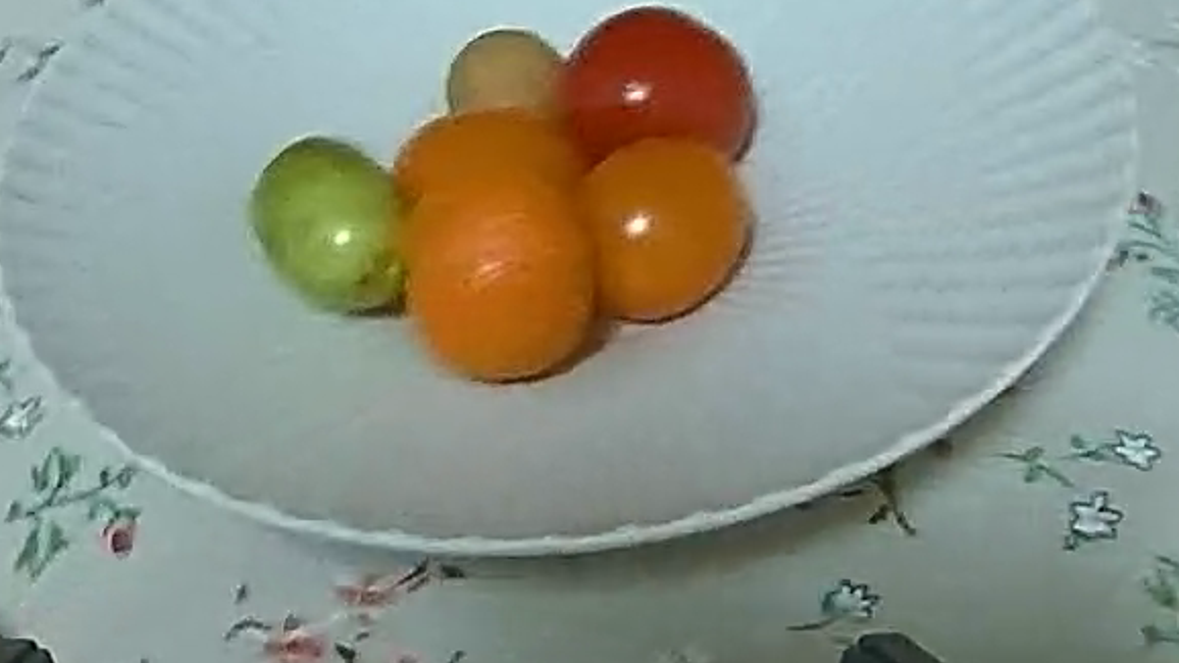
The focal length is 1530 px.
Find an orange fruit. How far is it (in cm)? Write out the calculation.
Position in the image: (668, 215)
Edge pixels: (651, 137), (686, 311)
Size in the image = √((686 - 651)² + (311 - 137)²) = 177 px
Real size ≈ 3.2 cm
Distance from the camera = focal length × real size / size in the image = 1530 × 3.2 / 177 = 27.7 cm
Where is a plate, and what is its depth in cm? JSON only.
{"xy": [941, 168], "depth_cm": 27.2}
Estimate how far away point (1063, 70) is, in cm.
26.4
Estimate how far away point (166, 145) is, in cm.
30.6
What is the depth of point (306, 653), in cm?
24.4
